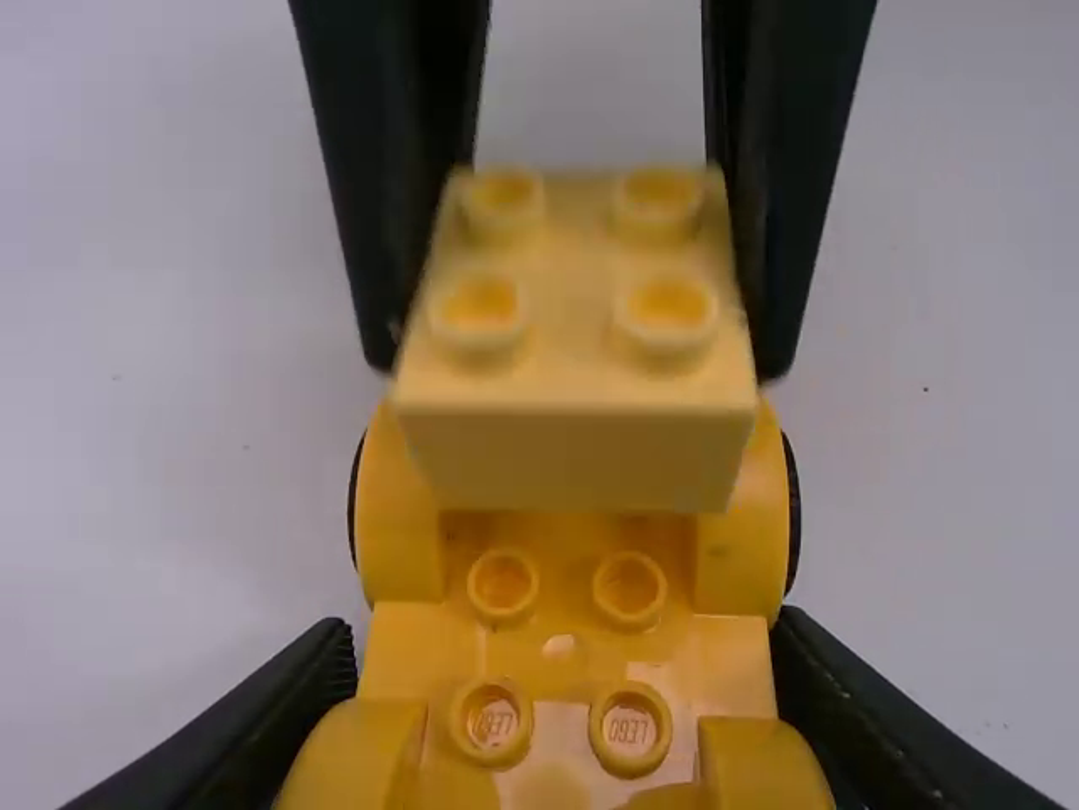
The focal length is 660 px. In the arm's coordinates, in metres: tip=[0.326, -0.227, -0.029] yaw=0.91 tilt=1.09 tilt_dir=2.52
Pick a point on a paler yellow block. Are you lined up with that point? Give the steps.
Paler yellow block: pixel (575, 361)
Going straight down, the gripper lands at: (557, 650)
Gap right in the picture: about 0.007 m
Gap up in the picture: about 0.009 m
Picture right, in the arm's axes = (cos(yaw), sin(yaw)) = (cos(0.91), sin(0.91)) = (0.614, 0.790)
Picture up, in the arm's axes = (-sin(yaw), cos(yaw)) = (-0.790, 0.614)
Move = gap right * picture right + gap up * picture up = 0.007 * (0.614, 0.790) + 0.009 * (-0.790, 0.614) = (-0.003, 0.011) m
New position = tip + move = (0.326, -0.227) + (-0.003, 0.011) = (0.323, -0.216) m
Length of the move = sqrt((-0.003)^2 + 0.011^2) = 0.011 m
Lined up (within 0.02 m)? 0.011 < 0.02, so yes
